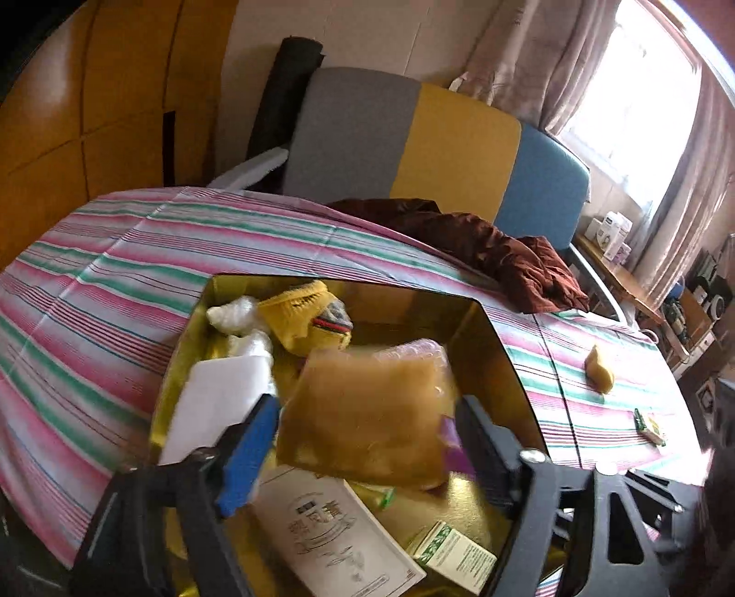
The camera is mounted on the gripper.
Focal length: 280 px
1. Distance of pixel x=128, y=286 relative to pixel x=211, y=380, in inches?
9.1 inches
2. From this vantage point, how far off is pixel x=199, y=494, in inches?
2.1 inches
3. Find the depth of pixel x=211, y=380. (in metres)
0.155 metres
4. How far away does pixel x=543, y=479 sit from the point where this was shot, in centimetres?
5.9 centimetres
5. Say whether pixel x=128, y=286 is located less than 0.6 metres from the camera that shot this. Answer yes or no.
yes
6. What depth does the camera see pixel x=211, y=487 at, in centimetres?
5.9 centimetres
